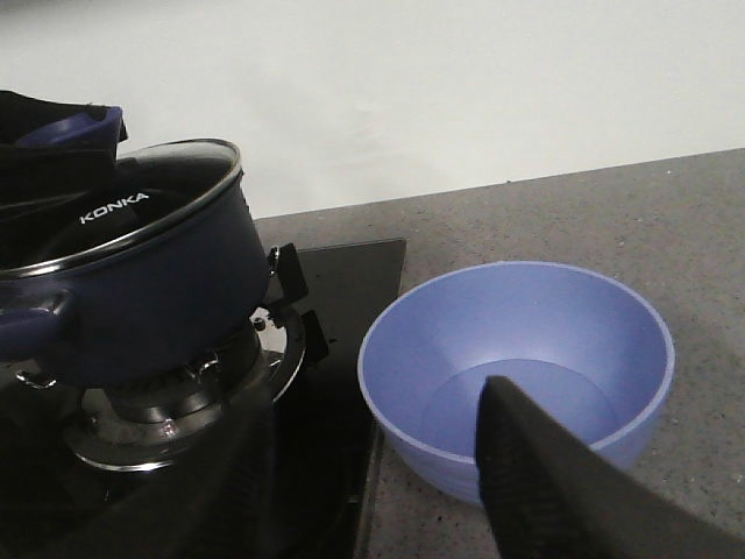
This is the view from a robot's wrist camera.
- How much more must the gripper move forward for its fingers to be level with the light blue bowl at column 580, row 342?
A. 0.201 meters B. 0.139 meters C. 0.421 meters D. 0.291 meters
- A
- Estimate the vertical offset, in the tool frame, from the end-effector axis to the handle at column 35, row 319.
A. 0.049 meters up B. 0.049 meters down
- B
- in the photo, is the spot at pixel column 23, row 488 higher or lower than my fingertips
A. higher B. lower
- B
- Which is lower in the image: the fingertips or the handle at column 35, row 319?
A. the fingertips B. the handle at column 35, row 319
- A
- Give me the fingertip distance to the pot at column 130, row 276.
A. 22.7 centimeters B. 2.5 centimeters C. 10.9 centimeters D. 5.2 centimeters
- A
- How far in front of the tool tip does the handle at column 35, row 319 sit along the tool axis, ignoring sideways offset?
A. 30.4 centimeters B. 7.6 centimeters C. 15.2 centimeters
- C
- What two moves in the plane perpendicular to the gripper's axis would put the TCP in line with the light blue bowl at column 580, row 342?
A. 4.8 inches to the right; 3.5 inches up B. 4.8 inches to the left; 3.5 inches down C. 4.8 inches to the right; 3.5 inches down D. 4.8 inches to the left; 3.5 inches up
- C
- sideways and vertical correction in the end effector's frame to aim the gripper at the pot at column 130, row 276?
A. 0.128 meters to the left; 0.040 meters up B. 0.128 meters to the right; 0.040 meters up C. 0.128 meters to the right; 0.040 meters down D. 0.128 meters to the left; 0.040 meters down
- D
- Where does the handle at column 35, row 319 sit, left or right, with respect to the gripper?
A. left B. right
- A
